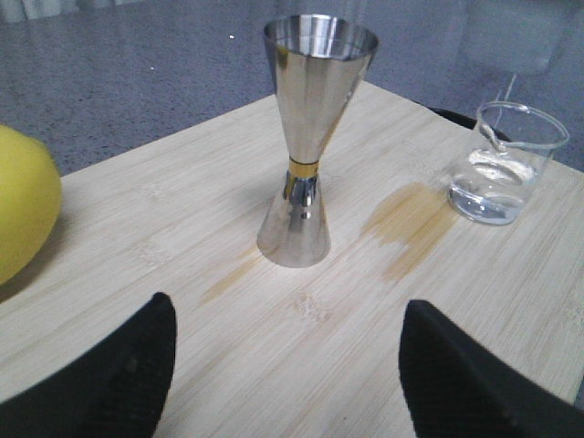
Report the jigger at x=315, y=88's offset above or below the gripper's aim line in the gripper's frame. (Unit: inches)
2 inches up
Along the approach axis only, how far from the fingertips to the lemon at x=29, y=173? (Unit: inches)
3 inches
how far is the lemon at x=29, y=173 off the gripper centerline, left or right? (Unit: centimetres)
11 centimetres left
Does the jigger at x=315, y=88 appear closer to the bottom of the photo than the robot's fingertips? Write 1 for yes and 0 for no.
0
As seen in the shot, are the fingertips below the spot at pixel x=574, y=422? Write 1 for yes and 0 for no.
0
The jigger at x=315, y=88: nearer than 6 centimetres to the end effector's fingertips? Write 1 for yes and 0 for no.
0
